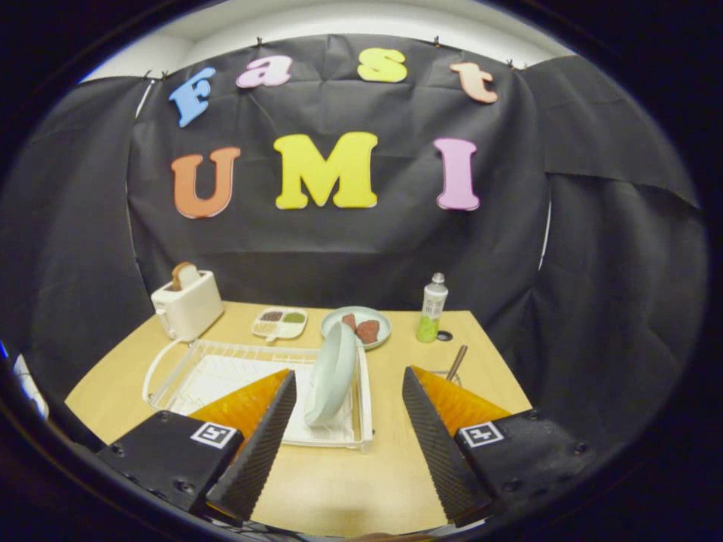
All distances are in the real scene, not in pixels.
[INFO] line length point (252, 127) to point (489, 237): 98.3 centimeters
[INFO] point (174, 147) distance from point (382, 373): 117.0 centimeters
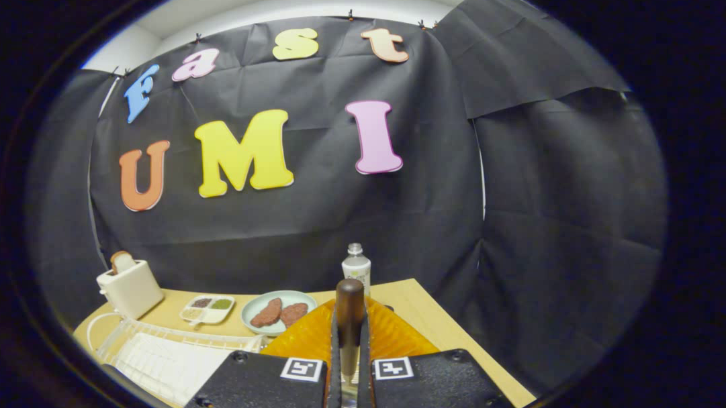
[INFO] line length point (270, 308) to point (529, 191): 86.2 centimeters
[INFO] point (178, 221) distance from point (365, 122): 78.1 centimeters
